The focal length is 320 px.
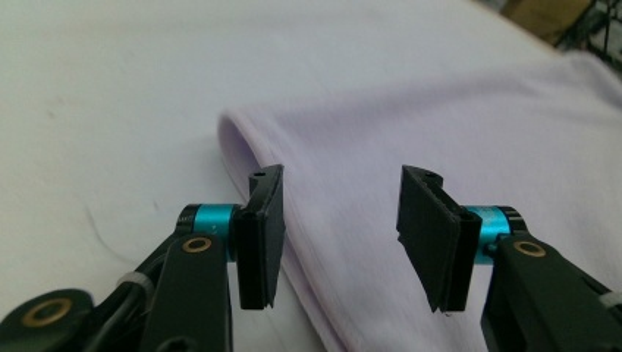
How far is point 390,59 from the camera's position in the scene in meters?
0.26

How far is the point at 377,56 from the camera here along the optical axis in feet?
0.86

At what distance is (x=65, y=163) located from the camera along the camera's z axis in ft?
0.43

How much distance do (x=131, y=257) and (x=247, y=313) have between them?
0.05 meters

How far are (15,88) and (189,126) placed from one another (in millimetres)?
81

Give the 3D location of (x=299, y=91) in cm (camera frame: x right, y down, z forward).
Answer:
(-0.7, -5.4, 20.4)

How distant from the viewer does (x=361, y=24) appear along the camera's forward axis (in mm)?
295

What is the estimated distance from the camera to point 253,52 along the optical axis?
220 millimetres

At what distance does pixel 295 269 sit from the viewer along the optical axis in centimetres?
11.2

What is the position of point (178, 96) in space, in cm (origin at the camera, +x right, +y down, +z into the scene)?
(-7.3, -4.4, 17.4)

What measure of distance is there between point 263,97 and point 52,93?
0.10m

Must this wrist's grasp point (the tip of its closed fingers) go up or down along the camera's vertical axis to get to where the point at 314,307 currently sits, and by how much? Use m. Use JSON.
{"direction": "down", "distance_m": 0.039}

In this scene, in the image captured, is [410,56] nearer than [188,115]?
No

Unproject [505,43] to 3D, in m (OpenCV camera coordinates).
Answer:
(0.221, -0.151, 0.360)

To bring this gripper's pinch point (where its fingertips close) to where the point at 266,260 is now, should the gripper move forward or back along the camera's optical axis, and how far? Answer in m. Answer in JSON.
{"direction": "back", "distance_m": 0.041}

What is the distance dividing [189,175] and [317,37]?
0.557 ft

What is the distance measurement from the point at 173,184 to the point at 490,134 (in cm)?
19.7

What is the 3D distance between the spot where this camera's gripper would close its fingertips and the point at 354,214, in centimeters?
2.7

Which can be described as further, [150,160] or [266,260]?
[150,160]

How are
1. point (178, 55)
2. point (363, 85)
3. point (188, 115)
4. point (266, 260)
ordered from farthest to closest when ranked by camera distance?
point (363, 85) → point (178, 55) → point (188, 115) → point (266, 260)

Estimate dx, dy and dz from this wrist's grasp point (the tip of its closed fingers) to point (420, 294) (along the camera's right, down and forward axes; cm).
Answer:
(3.1, 3.7, 0.5)

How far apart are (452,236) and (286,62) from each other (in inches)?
7.21

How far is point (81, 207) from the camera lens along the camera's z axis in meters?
0.12

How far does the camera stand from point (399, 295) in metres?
0.12

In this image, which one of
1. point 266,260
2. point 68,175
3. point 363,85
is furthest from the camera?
point 363,85

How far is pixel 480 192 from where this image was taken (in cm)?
17.9
